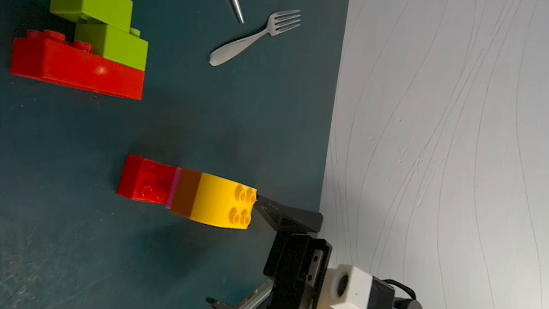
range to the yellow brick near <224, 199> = 23.1 cm
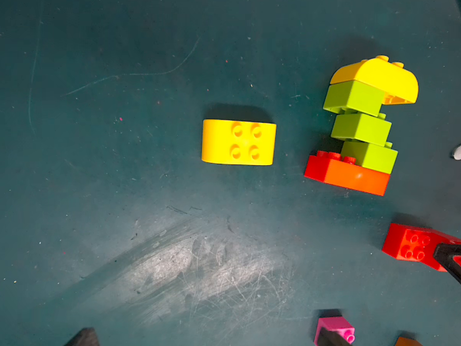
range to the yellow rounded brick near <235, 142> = 20.5 cm
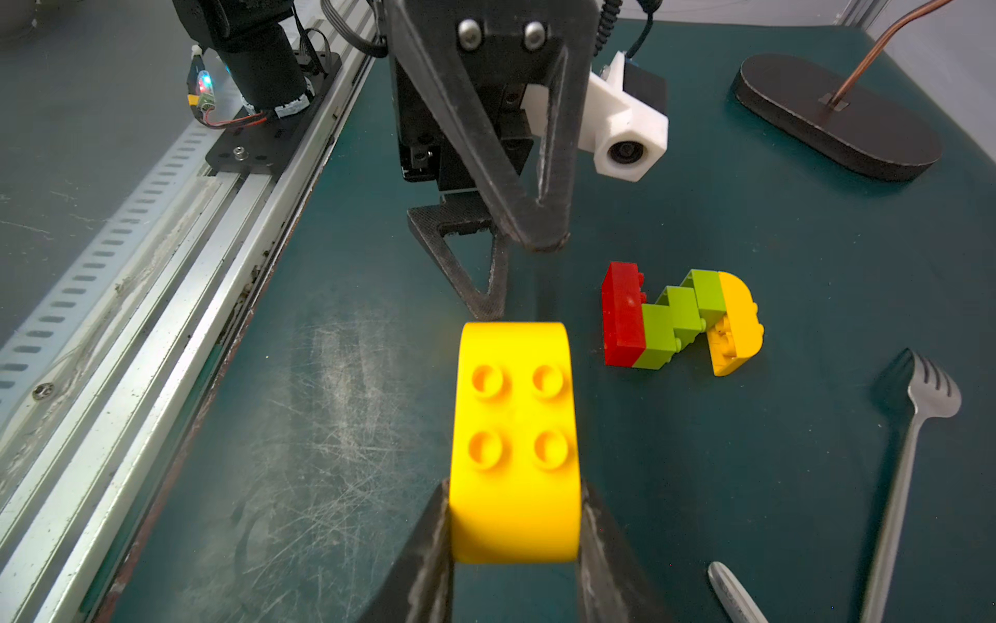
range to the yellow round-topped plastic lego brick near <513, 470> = 8.5 cm
